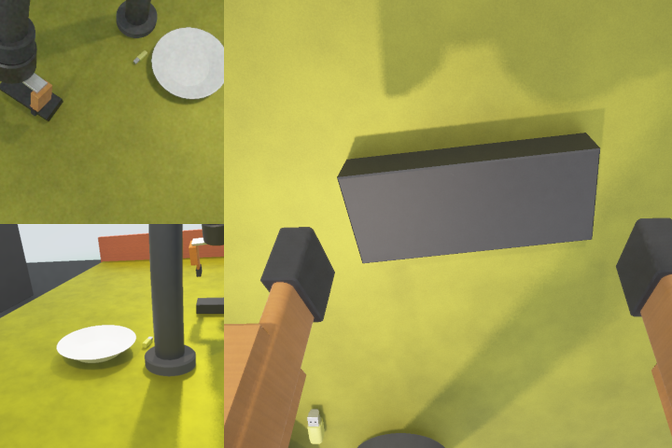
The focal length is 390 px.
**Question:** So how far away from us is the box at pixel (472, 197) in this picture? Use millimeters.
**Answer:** 194 millimetres

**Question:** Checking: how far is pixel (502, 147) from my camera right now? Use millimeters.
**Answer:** 195 millimetres

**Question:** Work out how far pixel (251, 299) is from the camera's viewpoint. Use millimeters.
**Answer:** 258 millimetres

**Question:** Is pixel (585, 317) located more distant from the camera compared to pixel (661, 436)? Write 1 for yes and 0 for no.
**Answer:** 0

